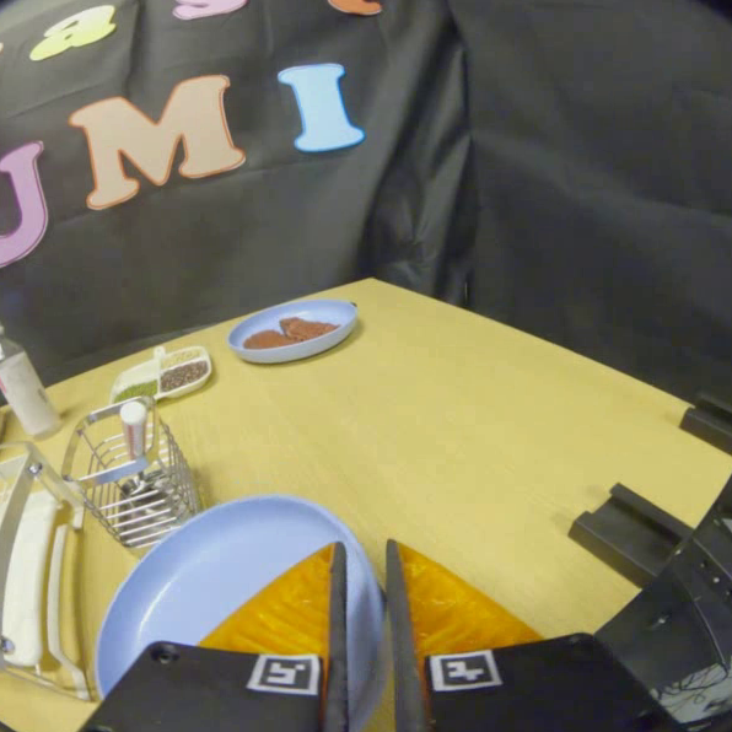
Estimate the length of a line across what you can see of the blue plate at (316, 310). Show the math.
Actual span ~ 19.7 cm
Edge pixels: (231, 346), (356, 315)
Span in the image = sqrt((356 - 231)**2 + (346 - 315)**2) = 129 px
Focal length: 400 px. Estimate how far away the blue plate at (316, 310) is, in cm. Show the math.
Depth = focal length * actual span / span in the image = 400 * 19.7 / 129 = 61.1 cm
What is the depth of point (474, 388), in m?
0.41
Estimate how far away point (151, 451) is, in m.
0.24
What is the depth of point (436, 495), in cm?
29.3
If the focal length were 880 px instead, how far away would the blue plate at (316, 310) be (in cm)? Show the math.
Depth = focal length * actual span / span in the image = 880 * 19.7 / 129 = 134.4 cm
